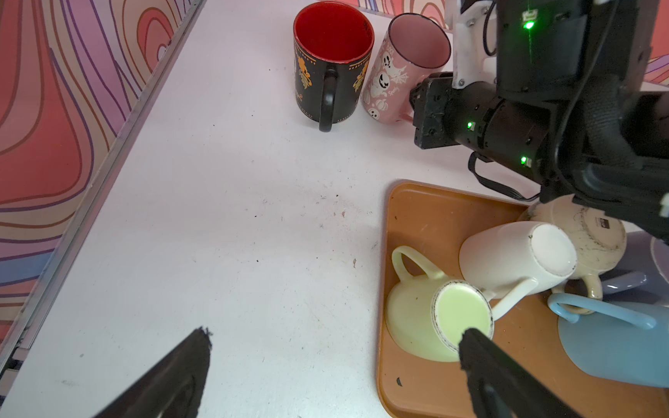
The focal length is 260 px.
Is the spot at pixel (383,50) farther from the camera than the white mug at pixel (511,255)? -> yep
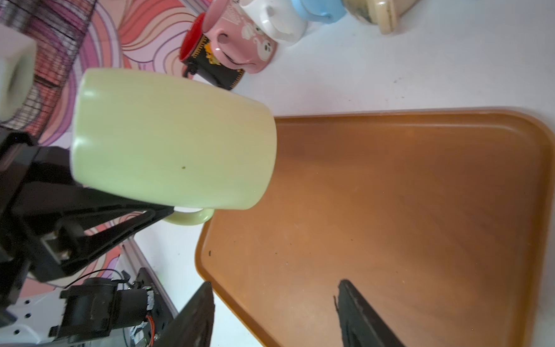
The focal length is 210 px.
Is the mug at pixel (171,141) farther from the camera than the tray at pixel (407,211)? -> nope
